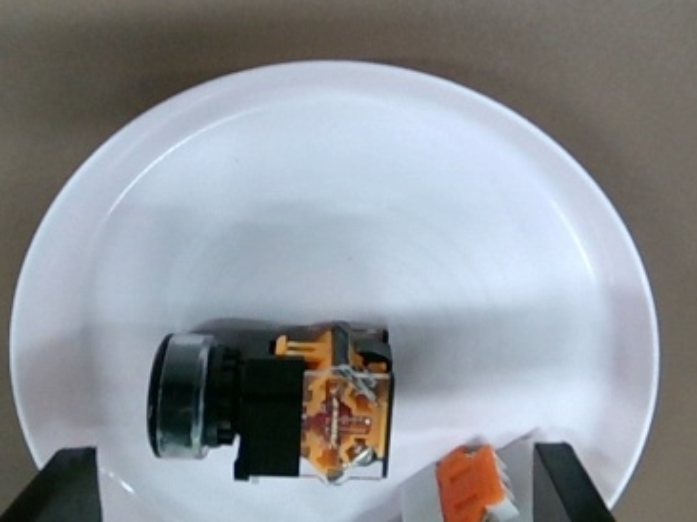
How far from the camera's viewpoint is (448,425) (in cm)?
23.7

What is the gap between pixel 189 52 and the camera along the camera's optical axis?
0.201 metres

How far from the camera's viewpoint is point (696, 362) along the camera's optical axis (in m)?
0.230

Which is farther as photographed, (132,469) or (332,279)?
(132,469)

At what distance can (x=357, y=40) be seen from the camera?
0.199 meters

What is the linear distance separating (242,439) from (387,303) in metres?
0.056

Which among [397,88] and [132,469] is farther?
[132,469]

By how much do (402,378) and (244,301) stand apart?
0.054 meters

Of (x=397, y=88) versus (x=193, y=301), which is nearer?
(x=397, y=88)

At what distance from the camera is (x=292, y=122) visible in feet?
0.656

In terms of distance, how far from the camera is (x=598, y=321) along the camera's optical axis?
0.717ft

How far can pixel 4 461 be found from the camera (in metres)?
0.250

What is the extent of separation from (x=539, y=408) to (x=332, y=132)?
0.109m

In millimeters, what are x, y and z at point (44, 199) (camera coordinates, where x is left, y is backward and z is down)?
(89, -217, -18)

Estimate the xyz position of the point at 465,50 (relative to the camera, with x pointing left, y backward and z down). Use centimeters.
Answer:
(-3.2, -19.8, -5.8)

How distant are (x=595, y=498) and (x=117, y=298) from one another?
14.9 centimetres

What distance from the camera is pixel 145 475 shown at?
0.243 metres

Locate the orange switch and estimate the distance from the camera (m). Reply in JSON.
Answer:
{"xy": [275, 401], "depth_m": 0.203}
